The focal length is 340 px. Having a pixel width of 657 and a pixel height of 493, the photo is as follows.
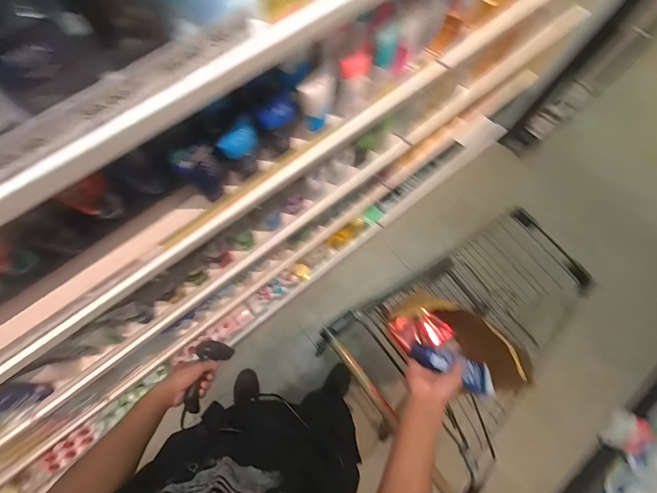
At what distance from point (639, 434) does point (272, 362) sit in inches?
72.44

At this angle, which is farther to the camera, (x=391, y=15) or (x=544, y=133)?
(x=544, y=133)

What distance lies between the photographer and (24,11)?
0.253 meters

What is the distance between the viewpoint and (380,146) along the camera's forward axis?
1.076 meters

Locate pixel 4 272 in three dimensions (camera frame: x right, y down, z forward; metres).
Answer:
(-0.491, 0.039, 0.515)

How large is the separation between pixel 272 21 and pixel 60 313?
0.591m

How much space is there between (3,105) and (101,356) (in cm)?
79.3

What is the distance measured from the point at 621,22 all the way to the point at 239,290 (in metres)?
1.989

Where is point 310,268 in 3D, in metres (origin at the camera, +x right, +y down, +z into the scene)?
(-0.093, 0.111, 1.739)

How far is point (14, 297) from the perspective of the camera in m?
0.571

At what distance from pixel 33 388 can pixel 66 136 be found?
2.617 ft

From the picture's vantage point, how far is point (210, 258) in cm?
90.8

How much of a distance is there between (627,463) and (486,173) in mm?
1928

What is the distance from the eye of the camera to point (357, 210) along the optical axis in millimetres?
1423

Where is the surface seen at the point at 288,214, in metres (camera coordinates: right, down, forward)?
(-0.116, -0.094, 0.993)

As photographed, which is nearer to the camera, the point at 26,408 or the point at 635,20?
the point at 26,408

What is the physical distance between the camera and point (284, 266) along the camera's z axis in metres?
1.388

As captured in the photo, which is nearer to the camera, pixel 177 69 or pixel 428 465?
pixel 177 69

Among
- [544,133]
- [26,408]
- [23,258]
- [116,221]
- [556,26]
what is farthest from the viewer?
[544,133]

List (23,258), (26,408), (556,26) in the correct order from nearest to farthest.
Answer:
1. (23,258)
2. (26,408)
3. (556,26)

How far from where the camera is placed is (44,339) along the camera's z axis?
60.0 cm

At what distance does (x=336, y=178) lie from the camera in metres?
1.034

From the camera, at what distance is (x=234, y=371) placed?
1.822 m
